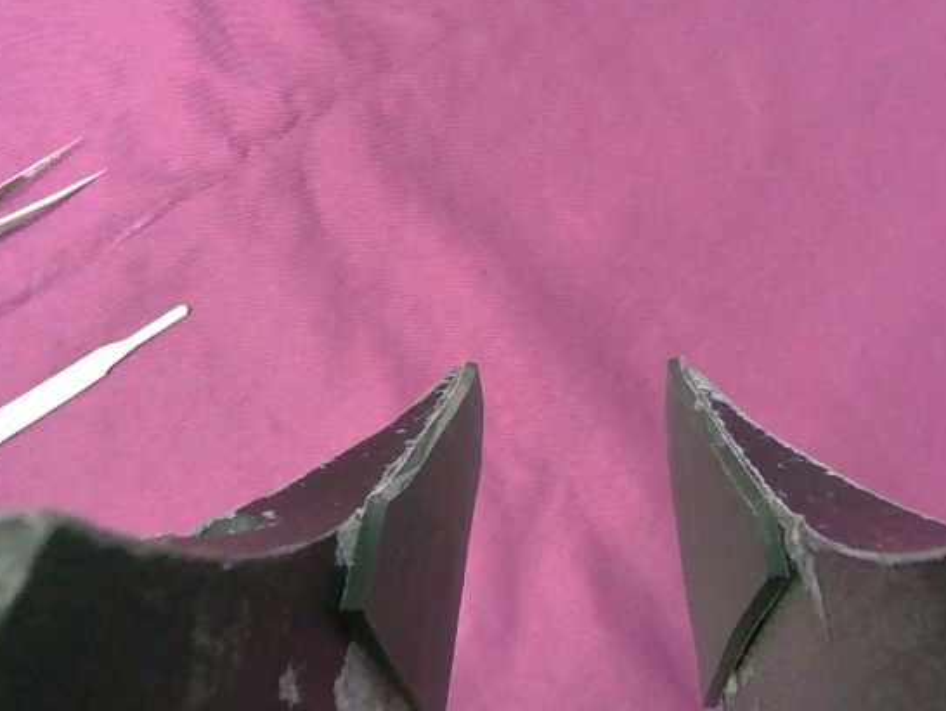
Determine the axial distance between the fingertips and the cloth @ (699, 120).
About 16.6 centimeters.
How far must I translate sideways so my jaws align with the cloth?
From here, 5.0 centimeters to the right.
